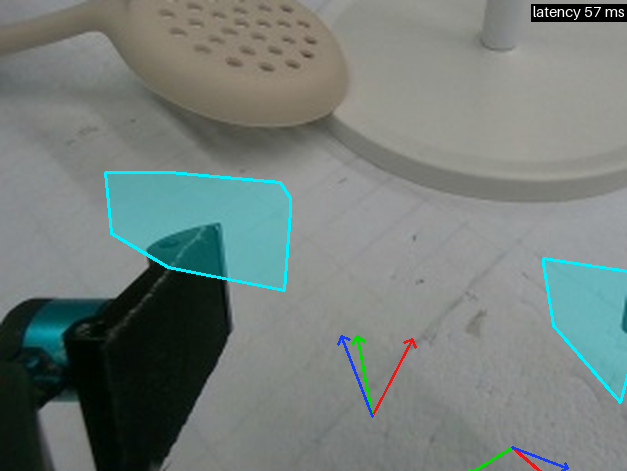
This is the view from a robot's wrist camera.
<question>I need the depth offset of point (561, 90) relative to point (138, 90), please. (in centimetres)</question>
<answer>Approximately -4.6 centimeters</answer>
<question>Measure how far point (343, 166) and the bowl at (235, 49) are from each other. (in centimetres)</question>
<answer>Approximately 6.5 centimeters</answer>
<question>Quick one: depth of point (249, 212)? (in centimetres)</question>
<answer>Approximately 20.6 centimeters</answer>
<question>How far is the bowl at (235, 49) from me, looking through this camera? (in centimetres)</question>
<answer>Approximately 20.6 centimeters</answer>
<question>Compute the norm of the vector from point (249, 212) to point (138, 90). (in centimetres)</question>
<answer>Approximately 11.0 centimeters</answer>
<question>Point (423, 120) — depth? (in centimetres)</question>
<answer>Approximately 21.7 centimeters</answer>
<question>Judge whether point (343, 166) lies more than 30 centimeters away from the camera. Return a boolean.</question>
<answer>False</answer>
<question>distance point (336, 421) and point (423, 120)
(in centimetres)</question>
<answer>Approximately 13.3 centimeters</answer>
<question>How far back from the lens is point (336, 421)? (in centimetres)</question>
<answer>Approximately 14.9 centimeters</answer>
